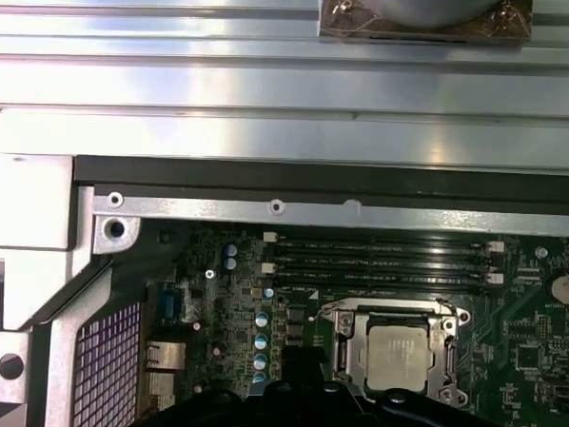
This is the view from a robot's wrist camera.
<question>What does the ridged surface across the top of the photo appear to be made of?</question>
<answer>Silvery metal, possibly aluminium</answer>
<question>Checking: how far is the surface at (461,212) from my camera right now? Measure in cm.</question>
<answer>approx. 11.5 cm</answer>
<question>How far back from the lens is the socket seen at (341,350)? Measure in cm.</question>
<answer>approx. 25.8 cm</answer>
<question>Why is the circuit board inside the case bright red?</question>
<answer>The circuit board is green, not bright red.</answer>
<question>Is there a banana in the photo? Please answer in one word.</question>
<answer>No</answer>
